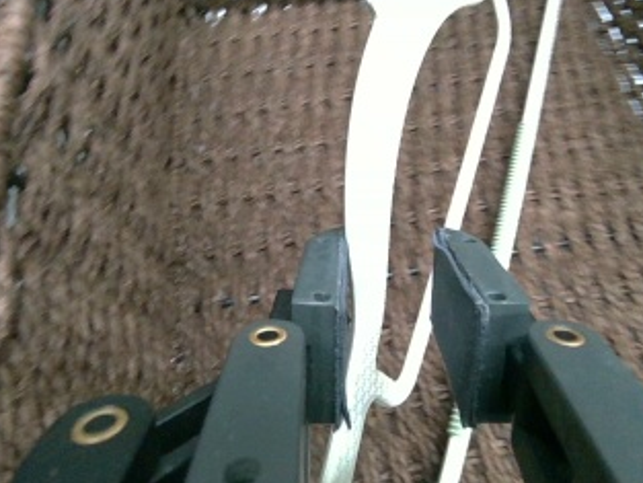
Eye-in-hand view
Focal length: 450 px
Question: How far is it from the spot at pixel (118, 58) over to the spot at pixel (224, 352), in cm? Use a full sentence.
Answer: In the real scene, the spot at pixel (118, 58) and the spot at pixel (224, 352) are separated by 11.8 cm, point to point.

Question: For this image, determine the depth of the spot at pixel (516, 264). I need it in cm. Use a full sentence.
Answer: The estimated depth of the spot at pixel (516, 264) from the camera is 20.0 cm.

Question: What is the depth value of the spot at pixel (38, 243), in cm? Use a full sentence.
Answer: The camera sees the spot at pixel (38, 243) at a depth of 9.8 cm.

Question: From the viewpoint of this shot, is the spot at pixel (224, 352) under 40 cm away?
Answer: Yes.

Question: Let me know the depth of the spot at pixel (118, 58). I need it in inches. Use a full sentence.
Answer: The distance from the camera to the spot at pixel (118, 58) is 6.2 in.

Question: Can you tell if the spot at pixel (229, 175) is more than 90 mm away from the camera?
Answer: Yes.

